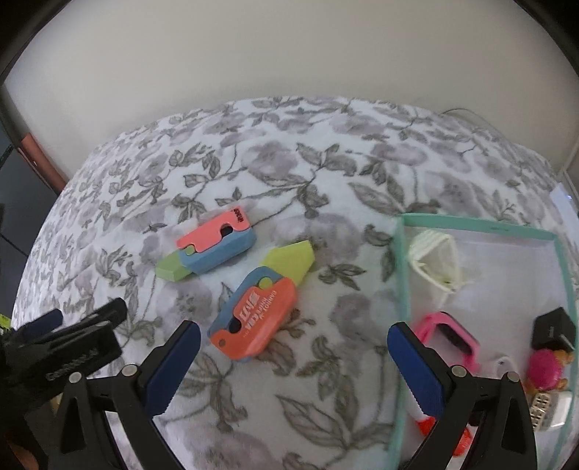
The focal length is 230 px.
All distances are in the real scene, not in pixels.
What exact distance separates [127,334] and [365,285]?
0.758 feet

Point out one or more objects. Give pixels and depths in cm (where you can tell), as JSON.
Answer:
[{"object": "orange-and-blue toy knife", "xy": [261, 313], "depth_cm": 14.4}, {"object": "tray", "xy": [400, 291]}]

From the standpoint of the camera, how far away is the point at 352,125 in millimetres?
279

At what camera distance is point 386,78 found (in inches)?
11.83

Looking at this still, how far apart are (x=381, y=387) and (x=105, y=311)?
20.1 centimetres

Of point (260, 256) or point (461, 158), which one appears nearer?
point (260, 256)

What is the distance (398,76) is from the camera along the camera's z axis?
0.289 metres

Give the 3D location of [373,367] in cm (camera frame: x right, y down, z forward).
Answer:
(5.9, 9.2, 13.1)

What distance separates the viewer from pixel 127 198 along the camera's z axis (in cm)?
28.7

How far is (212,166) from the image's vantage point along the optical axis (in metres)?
0.273

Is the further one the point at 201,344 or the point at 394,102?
the point at 394,102

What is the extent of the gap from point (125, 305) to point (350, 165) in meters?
0.253

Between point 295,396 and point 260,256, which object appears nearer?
point 295,396

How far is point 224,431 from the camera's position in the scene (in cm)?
11.6

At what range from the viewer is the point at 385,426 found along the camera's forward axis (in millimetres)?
104

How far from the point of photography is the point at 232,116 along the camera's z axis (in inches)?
13.69

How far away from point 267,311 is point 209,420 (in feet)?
0.342

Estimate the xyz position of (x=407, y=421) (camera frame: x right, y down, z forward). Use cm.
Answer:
(8.3, 12.7, 10.0)
